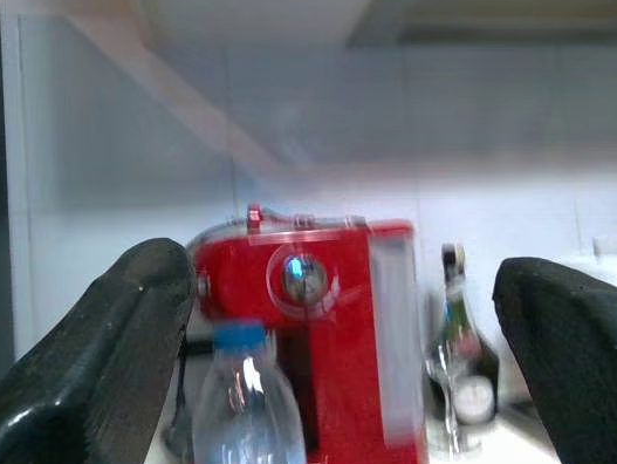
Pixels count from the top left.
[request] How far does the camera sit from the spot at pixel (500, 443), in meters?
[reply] About 0.570 meters.
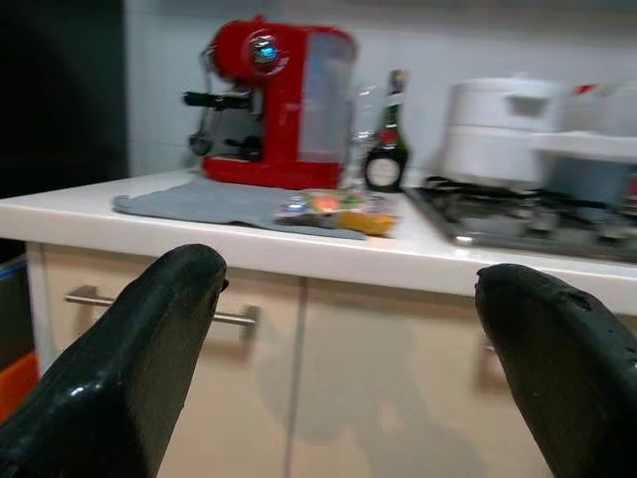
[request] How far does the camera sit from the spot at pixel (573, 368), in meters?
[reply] About 0.067 meters.
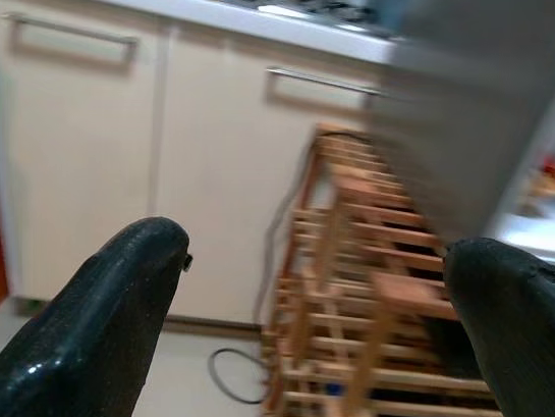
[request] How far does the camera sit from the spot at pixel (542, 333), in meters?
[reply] About 0.068 meters.
